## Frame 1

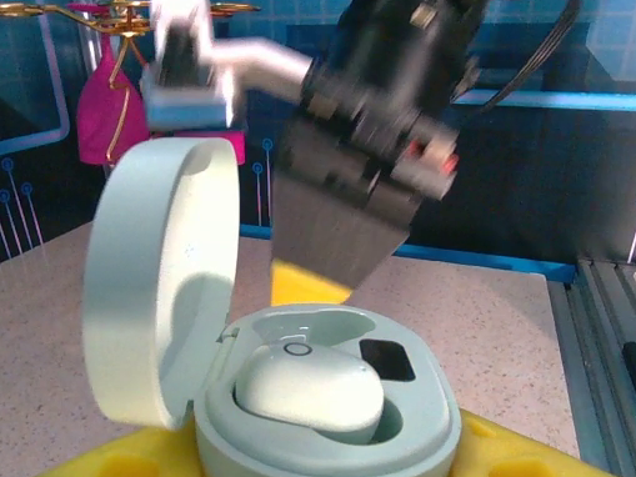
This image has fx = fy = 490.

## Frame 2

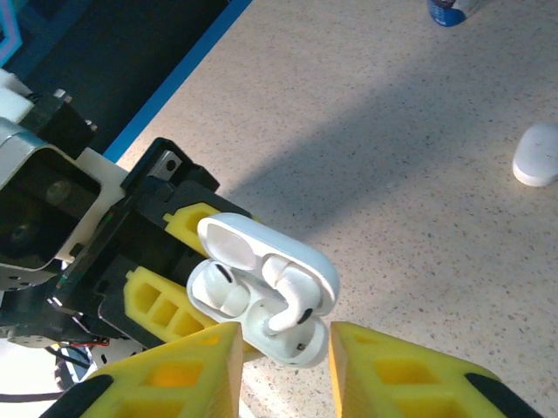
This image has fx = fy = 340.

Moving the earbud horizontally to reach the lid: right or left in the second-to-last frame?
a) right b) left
b) left
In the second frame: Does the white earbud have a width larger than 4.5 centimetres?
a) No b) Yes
a) No
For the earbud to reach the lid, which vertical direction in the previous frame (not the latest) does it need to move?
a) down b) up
b) up
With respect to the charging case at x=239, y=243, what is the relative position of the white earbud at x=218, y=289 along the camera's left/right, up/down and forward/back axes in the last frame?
left 0.8 centimetres, down 1.7 centimetres, forward 0.1 centimetres
